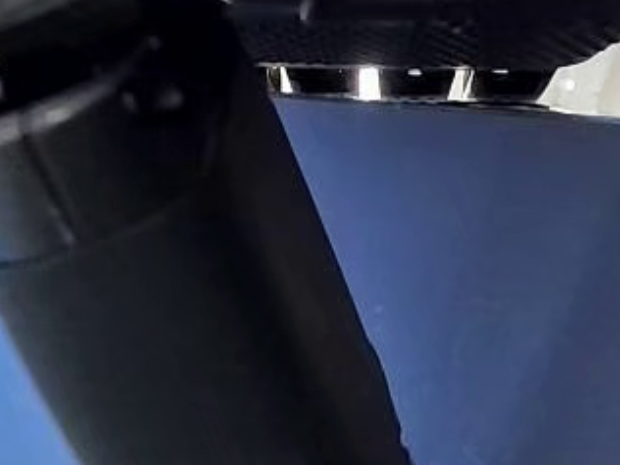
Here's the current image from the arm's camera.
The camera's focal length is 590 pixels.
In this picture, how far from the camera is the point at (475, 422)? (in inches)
4.3 in.
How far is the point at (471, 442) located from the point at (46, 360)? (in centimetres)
8.1 cm.
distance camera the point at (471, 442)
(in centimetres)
11.1 cm.
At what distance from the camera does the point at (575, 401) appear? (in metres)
0.106 m.
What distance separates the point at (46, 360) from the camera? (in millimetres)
57 mm.
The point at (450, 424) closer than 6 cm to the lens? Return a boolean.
False
